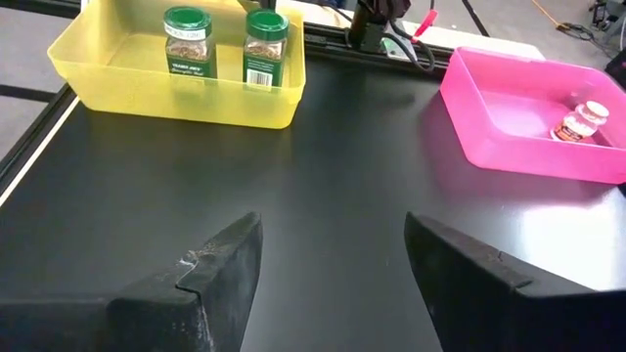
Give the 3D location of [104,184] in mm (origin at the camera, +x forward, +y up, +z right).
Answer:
(301, -9, -197)

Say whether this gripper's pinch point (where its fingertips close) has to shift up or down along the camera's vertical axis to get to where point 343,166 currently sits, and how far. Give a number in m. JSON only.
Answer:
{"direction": "up", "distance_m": 0.028}

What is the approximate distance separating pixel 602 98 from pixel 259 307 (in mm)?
579

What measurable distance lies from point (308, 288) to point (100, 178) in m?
0.223

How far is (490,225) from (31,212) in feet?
1.472

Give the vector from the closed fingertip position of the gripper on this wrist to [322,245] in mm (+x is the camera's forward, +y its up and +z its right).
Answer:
(193, -48, 0)

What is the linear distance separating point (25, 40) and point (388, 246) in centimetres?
221.6

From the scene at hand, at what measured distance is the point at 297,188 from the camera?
0.338m

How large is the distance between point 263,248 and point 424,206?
18.3 cm

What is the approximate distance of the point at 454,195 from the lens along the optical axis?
1.218ft

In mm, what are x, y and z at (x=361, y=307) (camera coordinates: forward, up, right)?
(273, -114, 43)

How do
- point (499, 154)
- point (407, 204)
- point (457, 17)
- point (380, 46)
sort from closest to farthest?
point (407, 204)
point (499, 154)
point (380, 46)
point (457, 17)

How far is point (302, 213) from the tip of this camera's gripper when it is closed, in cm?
21.3

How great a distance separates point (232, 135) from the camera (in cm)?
36.8

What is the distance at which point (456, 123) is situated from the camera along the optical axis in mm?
442

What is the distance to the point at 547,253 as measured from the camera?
341mm

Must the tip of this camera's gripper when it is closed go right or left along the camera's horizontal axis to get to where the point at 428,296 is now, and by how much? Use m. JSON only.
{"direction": "right", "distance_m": 0.023}

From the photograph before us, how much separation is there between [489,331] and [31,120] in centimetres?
175.1

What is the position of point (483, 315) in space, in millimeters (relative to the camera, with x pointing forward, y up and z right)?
(67, -30, 37)

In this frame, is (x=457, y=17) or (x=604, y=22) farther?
(x=604, y=22)

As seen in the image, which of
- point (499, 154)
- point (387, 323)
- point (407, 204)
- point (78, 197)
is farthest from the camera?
point (499, 154)

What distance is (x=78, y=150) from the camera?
319 millimetres

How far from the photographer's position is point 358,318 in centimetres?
26.7

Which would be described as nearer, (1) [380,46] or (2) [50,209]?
(2) [50,209]

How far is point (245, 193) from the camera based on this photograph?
0.323 meters

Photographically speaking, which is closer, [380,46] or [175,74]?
[175,74]

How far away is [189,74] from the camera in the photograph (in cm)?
33.3
